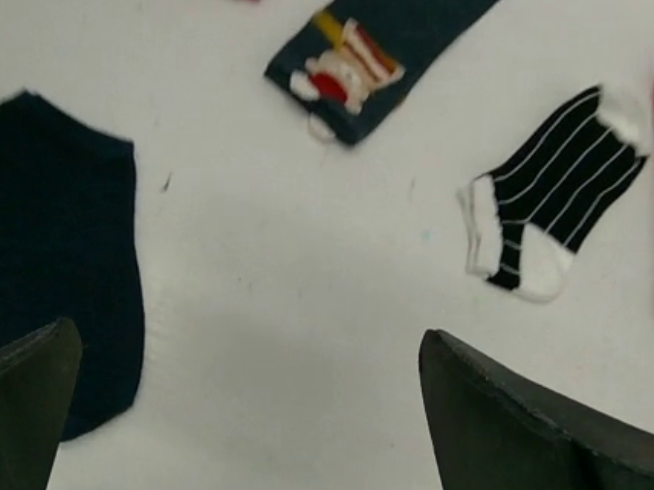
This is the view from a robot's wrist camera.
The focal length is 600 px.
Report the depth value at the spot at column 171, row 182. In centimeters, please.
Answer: 35.8 cm.
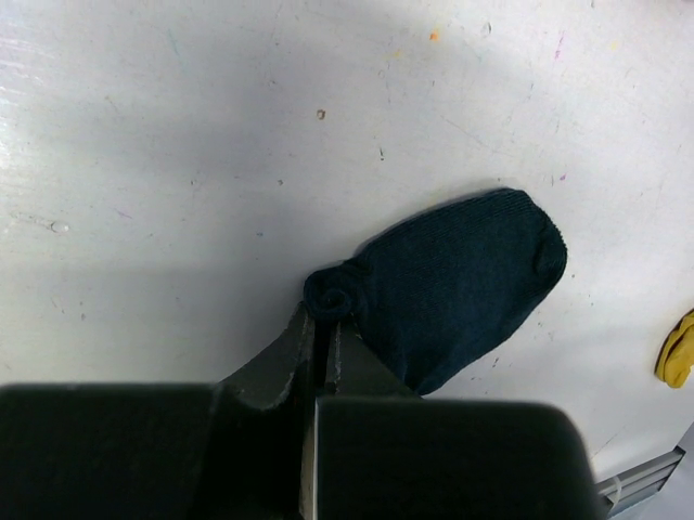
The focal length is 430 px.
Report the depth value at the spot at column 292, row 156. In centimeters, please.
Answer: 12.5 cm.
